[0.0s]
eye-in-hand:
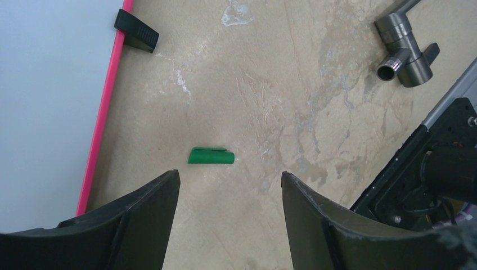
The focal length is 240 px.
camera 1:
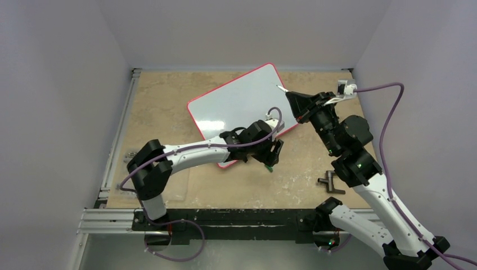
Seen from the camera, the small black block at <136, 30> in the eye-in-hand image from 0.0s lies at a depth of 17.0 centimeters.
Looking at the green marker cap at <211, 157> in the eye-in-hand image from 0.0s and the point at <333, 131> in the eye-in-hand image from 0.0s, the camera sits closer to the green marker cap at <211, 157> in the eye-in-hand image from 0.0s.
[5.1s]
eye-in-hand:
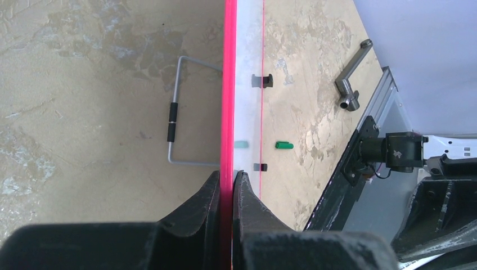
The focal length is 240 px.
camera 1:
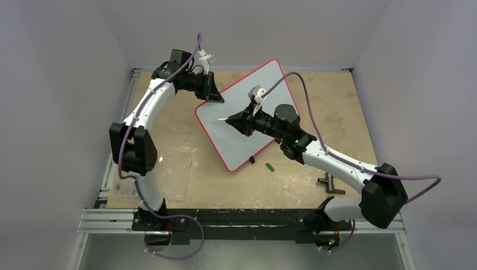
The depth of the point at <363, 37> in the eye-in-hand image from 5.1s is 66.7 centimeters.
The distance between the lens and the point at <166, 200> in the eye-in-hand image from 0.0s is 12.2 centimeters.
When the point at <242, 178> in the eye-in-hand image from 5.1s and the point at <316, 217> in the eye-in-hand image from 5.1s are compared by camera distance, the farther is the point at <316, 217> in the eye-in-hand image from 5.1s.
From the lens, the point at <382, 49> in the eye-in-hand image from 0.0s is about 27.8 centimeters away.
